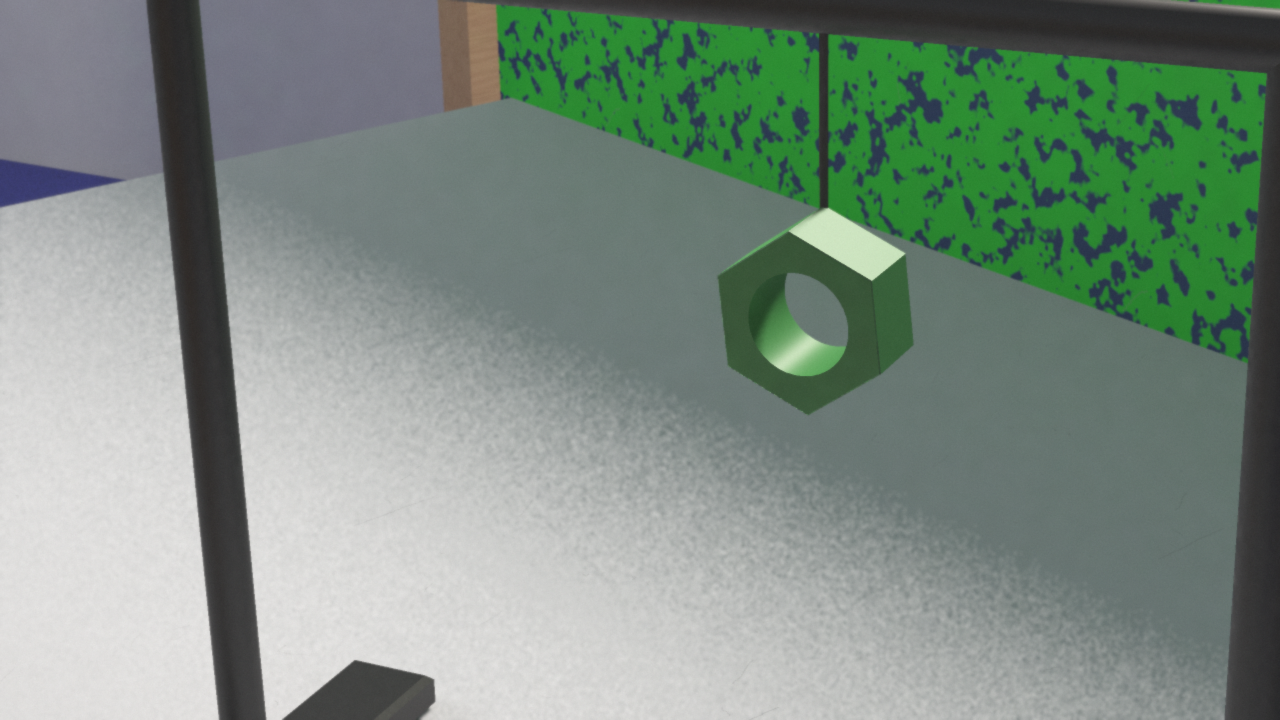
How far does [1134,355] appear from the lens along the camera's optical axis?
105.5 cm

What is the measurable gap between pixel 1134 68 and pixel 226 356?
51.3 centimetres

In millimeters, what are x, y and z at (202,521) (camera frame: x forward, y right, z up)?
(689, -121, -45)

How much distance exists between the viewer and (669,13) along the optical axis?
573mm

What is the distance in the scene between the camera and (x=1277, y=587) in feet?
1.818

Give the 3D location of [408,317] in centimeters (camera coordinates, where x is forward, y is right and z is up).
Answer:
(112.2, -10.4, 1.9)

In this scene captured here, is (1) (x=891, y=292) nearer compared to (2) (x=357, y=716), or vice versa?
(1) (x=891, y=292)

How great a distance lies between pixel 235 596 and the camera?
696 mm

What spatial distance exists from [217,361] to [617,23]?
2.353 ft

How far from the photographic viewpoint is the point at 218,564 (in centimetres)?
69.2

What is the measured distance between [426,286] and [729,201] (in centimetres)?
18.6

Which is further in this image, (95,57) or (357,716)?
(95,57)

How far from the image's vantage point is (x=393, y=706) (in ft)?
2.520

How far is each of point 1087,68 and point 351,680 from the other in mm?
467

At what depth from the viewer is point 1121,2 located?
528 millimetres

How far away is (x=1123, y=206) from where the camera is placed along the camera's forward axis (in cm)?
108.0

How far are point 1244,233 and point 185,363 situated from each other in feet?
1.691

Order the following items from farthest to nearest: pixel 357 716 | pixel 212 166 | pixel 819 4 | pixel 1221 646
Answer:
pixel 1221 646
pixel 357 716
pixel 212 166
pixel 819 4

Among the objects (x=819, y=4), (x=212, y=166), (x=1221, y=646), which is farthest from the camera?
(x=1221, y=646)

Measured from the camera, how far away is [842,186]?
1.233m

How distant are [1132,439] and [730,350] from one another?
16.93 inches

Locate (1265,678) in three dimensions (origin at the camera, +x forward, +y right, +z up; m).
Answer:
(0.562, 0.141, -0.072)
